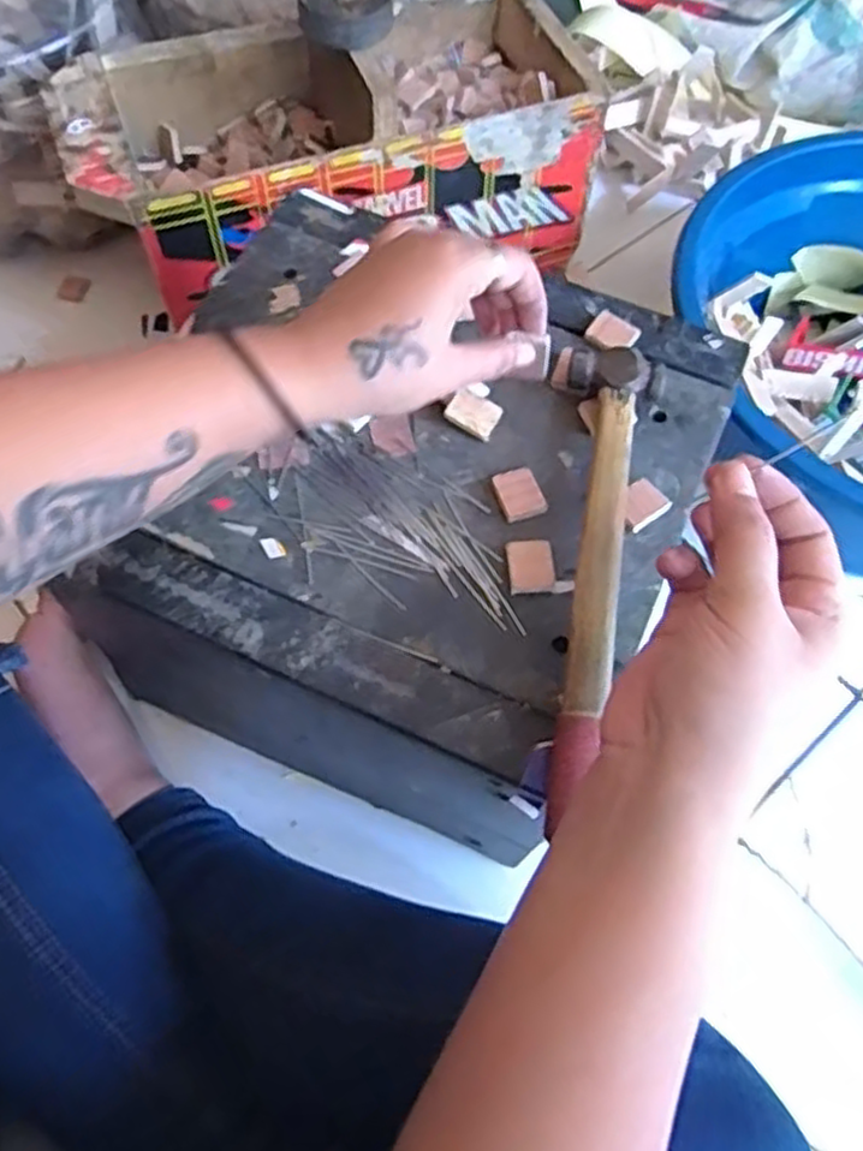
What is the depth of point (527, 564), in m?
0.38
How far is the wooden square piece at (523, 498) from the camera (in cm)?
40.0
